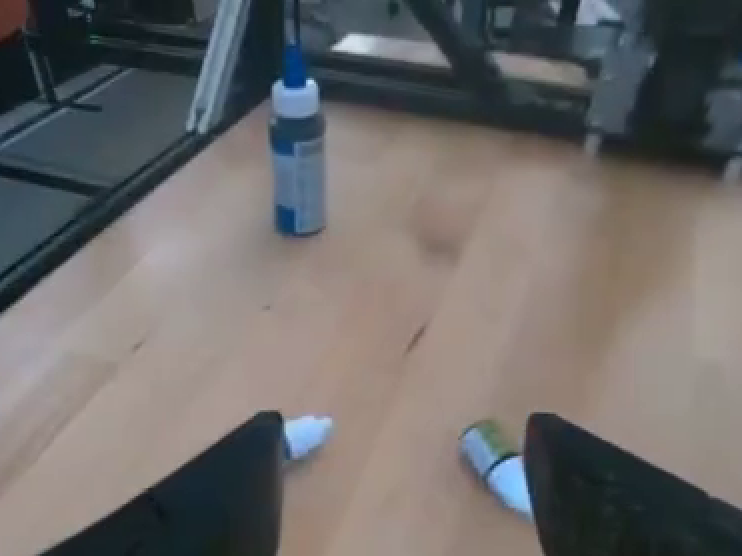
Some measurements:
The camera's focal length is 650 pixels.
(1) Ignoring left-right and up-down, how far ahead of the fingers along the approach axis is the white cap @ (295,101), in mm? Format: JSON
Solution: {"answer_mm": 306}
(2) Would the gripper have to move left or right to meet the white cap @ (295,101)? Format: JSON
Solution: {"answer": "left"}
